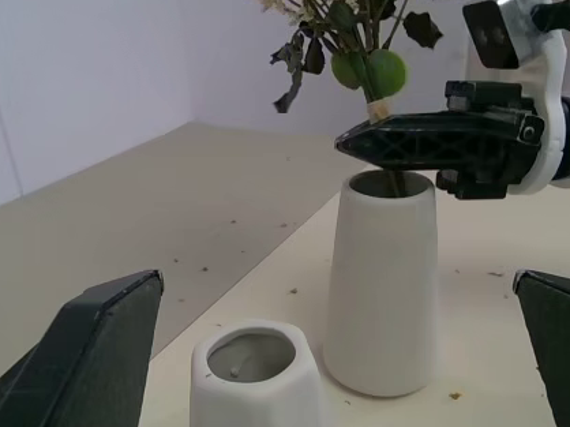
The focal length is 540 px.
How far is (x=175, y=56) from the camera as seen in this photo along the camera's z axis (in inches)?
36.26

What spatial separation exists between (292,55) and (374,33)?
4.9 centimetres

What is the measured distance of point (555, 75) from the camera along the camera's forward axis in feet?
0.93

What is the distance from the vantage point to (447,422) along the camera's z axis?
0.32 m

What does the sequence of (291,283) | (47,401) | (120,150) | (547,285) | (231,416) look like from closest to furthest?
(47,401), (547,285), (231,416), (291,283), (120,150)

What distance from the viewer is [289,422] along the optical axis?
0.573 ft

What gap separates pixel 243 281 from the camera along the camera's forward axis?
477 millimetres

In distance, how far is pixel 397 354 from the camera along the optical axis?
0.33 meters

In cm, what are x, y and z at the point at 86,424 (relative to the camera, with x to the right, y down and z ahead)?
(-2.5, 2.7, 6.5)

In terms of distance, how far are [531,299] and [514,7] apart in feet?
0.76

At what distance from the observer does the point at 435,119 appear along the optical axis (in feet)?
0.96

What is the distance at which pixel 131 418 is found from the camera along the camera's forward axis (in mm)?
84

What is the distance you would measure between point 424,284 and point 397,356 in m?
0.05

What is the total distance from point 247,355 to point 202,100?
85.5cm

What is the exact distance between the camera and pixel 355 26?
0.28 meters

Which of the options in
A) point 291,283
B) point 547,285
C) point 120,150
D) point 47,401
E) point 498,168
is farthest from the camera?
point 120,150

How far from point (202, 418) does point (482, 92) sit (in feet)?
0.76

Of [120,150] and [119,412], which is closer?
[119,412]

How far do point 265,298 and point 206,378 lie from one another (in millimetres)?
281

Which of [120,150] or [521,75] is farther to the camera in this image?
[120,150]

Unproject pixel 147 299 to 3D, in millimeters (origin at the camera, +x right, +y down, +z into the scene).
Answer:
(-24, 15, 94)

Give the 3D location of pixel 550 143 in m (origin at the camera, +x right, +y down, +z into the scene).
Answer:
(0.142, -0.037, 0.288)

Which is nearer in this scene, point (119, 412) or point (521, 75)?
point (119, 412)
